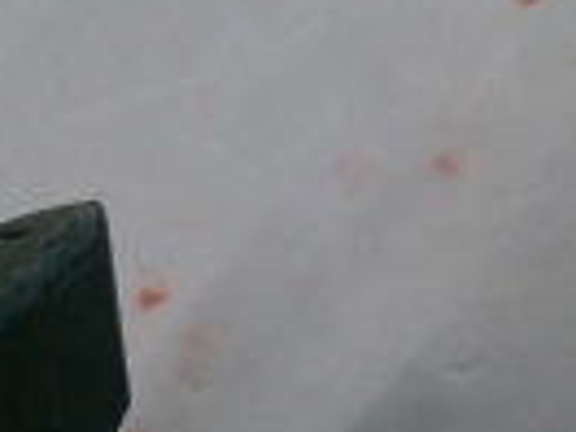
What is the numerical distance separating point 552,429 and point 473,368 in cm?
1.2

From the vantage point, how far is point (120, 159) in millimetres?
152

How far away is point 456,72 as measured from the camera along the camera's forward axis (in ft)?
0.442

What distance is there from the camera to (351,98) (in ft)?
0.459

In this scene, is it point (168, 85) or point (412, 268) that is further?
point (168, 85)

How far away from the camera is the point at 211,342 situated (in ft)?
0.418

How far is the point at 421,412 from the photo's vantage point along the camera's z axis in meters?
0.111

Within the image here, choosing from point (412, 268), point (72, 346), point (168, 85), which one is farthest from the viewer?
point (168, 85)

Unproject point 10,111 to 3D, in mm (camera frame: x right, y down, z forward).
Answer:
(-46, -17, 168)

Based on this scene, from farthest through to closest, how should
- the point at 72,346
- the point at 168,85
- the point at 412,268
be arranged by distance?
the point at 168,85 → the point at 412,268 → the point at 72,346

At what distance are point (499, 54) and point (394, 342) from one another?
4.5cm

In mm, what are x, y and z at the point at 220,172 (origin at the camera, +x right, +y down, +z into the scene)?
(-9, -6, 142)

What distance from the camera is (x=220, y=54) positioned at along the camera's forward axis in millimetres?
155

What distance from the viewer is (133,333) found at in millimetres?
134

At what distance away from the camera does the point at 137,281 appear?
138 mm

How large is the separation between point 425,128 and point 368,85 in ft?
0.042

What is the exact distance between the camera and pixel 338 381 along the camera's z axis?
0.117 m

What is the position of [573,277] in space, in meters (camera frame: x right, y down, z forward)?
(0.035, 0.007, 0.112)

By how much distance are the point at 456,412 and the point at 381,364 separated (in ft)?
0.039

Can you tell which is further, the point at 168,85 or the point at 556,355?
the point at 168,85

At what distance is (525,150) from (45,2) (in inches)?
3.81

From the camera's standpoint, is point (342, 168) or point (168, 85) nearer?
point (342, 168)

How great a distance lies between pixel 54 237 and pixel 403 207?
0.156 feet
